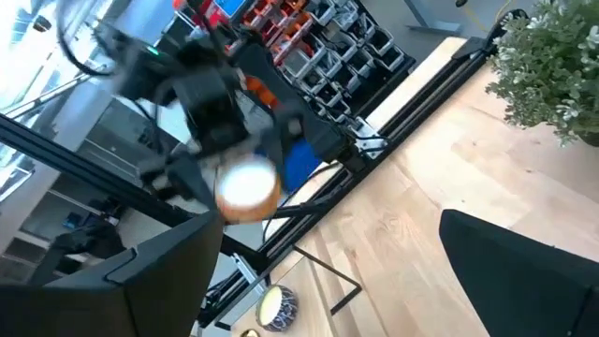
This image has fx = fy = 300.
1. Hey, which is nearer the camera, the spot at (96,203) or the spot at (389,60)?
the spot at (389,60)
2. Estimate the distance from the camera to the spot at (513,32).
345 mm
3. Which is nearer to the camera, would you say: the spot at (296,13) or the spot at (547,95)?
the spot at (547,95)
